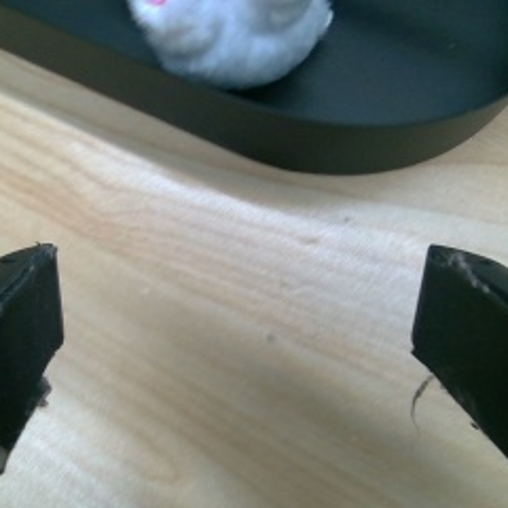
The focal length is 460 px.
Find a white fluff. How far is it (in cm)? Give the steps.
Position in the image: (233, 32)
Edges: (149, 44), (316, 44)
Span in the image = 316 - 149 = 167 px
Actual span ≈ 4.9 cm
Depth = focal length × actual span / span in the image = 460 × 4.9 / 167 = 13.5 cm
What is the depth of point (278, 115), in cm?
12.1
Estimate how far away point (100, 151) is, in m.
0.15
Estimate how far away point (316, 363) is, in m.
0.13
